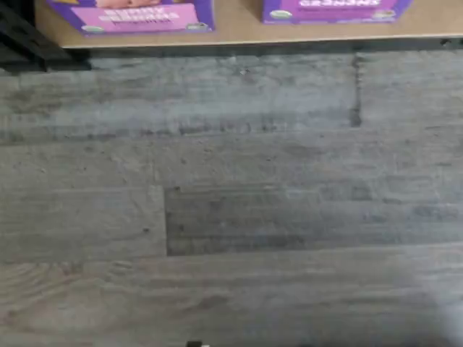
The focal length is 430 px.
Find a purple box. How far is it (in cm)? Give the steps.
Position in the image: (94, 17)
Edges: (64, 18), (213, 18)
Span in pixels = 213 − 64 = 149 px
True span ≈ 13.7 cm
Depth = focal length × true span ÷ span in pixels = 430 × 13.7 ÷ 149 = 39.5 cm
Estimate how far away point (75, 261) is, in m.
0.53
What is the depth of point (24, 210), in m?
0.53
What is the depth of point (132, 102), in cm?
53.0
